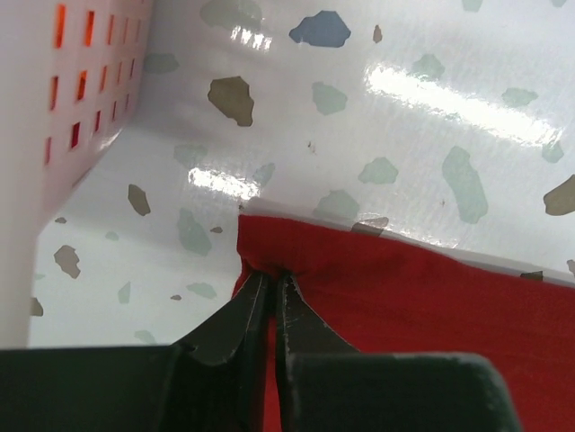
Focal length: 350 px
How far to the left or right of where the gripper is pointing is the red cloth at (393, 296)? right 5.2 centimetres
